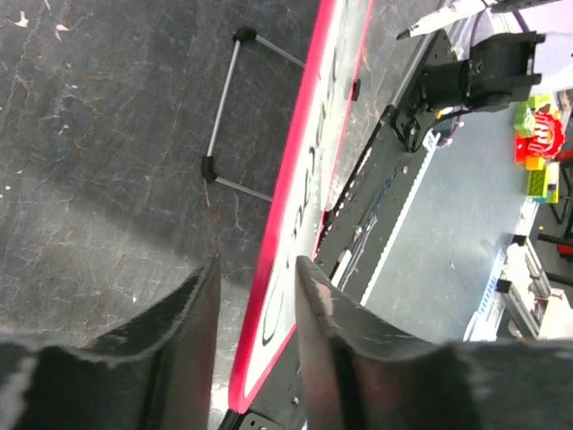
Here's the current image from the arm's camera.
The z-distance from the camera to pixel (290, 63) is 42.6 cm.
The photo places pixel (131, 25) at a depth of 31.0 cm.
From the lens, pixel (210, 244) is about 37.6 cm away.
Of pixel (336, 407) and pixel (525, 43), nearest the camera position is pixel (336, 407).
Pixel (216, 314) lies at roughly 13.7 cm from the camera.
Pixel (50, 174) lies at roughly 27.9 cm from the camera.
The straight-line distance between pixel (131, 25) and pixel (290, 63) is 17.6 cm.
